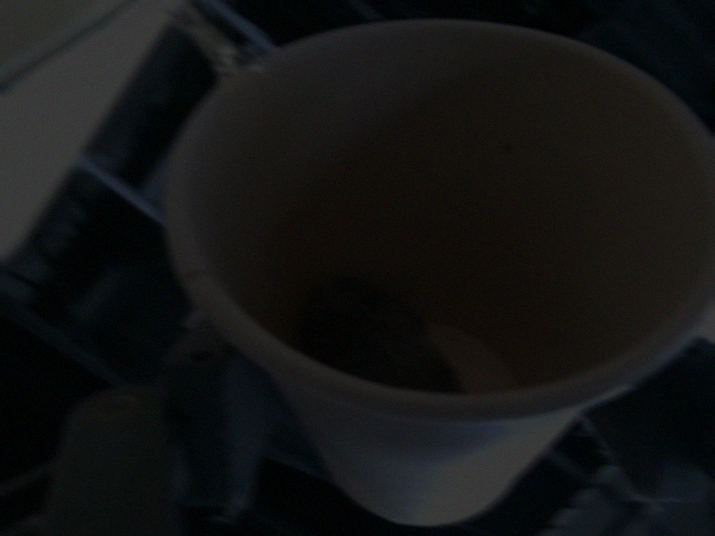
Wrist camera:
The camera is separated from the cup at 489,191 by 10.7 cm.
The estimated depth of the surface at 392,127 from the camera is 9.8 cm.
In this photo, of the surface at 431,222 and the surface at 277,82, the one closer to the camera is the surface at 277,82.
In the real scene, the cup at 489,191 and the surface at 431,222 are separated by 2.1 cm, point to point.
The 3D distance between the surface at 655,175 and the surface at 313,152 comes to 5.8 cm.
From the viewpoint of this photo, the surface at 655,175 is 7.2 cm away.
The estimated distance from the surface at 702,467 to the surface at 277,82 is 8.8 cm.
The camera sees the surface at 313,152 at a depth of 9.3 cm.
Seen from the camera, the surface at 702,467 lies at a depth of 7.0 cm.
